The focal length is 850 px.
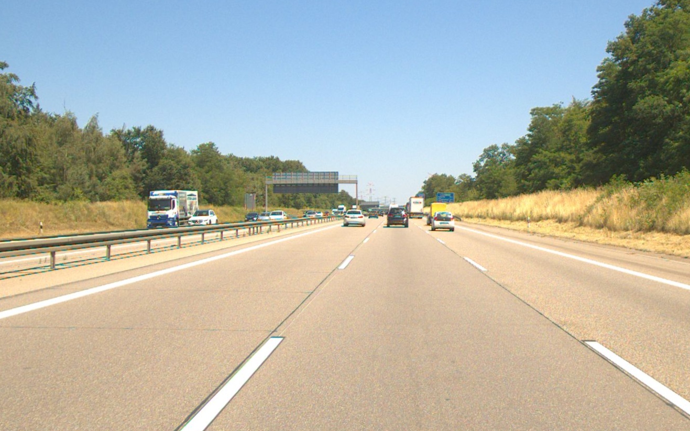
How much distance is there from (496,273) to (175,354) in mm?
12689

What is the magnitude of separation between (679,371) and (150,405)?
4.86 metres

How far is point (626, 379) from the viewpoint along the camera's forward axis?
7.56m

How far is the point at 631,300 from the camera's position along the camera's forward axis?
14.3m

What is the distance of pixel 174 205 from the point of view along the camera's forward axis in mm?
80278

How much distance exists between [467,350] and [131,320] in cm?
483

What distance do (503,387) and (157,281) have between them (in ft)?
38.4

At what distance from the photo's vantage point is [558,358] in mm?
8641

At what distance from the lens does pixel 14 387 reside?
7.42 meters

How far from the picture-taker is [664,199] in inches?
1561

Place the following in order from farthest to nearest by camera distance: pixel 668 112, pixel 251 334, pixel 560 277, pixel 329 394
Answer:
1. pixel 668 112
2. pixel 560 277
3. pixel 251 334
4. pixel 329 394

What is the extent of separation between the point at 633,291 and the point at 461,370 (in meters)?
9.08

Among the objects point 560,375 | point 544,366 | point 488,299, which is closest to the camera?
point 560,375

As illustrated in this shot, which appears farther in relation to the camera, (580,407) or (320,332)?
(320,332)

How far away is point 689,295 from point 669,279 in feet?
13.6

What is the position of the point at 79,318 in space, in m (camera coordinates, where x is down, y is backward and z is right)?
(1.32, -11.82, -3.58)

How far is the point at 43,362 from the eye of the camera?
8.47 metres

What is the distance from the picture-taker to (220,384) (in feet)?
24.4

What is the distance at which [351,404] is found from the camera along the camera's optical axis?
6.78 metres

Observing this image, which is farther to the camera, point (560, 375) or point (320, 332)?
point (320, 332)

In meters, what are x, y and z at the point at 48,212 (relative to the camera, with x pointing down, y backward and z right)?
(-0.23, -74.83, -25.23)

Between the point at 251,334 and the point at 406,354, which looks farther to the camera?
the point at 251,334

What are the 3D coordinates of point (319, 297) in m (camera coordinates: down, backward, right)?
(1.35, -14.86, -0.43)
